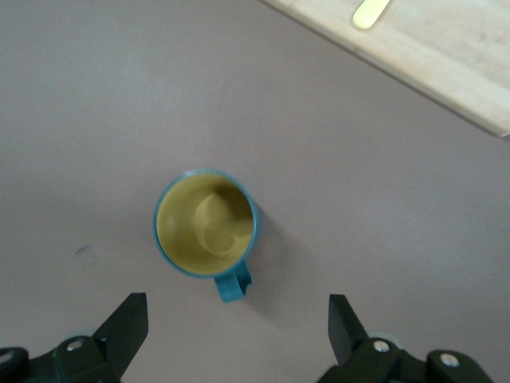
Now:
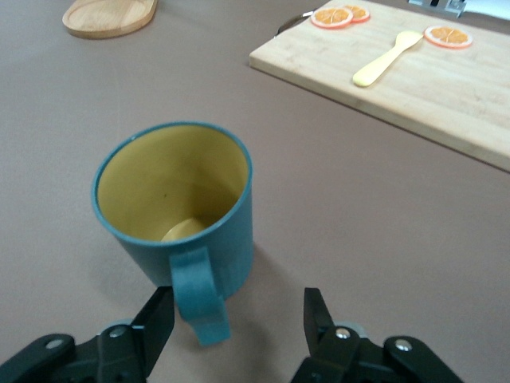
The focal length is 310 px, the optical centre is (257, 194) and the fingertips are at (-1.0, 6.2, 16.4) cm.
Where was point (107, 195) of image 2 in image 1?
[162, 232]
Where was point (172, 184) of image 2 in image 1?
[198, 189]
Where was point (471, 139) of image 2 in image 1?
[455, 98]
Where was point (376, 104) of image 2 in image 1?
[374, 53]
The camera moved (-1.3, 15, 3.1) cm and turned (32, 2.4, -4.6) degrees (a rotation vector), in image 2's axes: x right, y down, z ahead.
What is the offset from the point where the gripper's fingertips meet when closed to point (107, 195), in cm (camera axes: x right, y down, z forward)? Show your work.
In image 1: (162, 232)
Lens distortion: small
Without the rotation = (162, 232) rotated by (-32, -2.4, 4.6) degrees = (107, 435)
Shift in y = 435 - 195 = 240 px
Pixels from centre = 435 - 194 = 241 px
Depth = (focal length · move down - pixels from centre · move ahead) / shift = (310 · 15 - 241 · 3.1) / 240 = (4650 - 747.1) / 240 = 3902.9 / 240 = 16.3 cm
Right of the camera = (x - centre x) · depth / focal length = (107 - 257) · 16.3 / 310 = -7.9 cm
Down from the camera = (y - centre y) · depth / focal length = (195 - 194) · 16.3 / 310 = 0.1 cm
Offset = (right, down, depth) - fingertips = (-7.9, 0.1, 16.3) - (-1.0, 6.2, 16.4) = (-6.9, -6.1, -0.1) cm
If I closed now, would that point be between the fingertips? no
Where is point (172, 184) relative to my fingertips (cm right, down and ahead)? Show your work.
In image 1: (198, 189)
Lens distortion: small
Without the rotation = (198, 189) rotated by (-32, -2.4, 4.6) degrees = (166, 375)
Shift in y = 375 - 184 = 191 px
Pixels from centre = 375 - 194 = 181 px
Depth = (focal length · move down - pixels from centre · move ahead) / shift = (310 · 15 - 181 · 3.1) / 191 = (4650 - 561.1) / 191 = 4088.9 / 191 = 21.4 cm
Right of the camera = (x - centre x) · depth / focal length = (172 - 257) · 21.4 / 310 = -5.9 cm
Down from the camera = (y - centre y) · depth / focal length = (184 - 194) · 21.4 / 310 = -0.7 cm
Offset = (right, down, depth) - fingertips = (-5.9, -0.7, 21.4) - (-1.0, 6.2, 16.4) = (-4.9, -6.9, 5.0) cm
If I closed now, would that point be between the fingertips? no
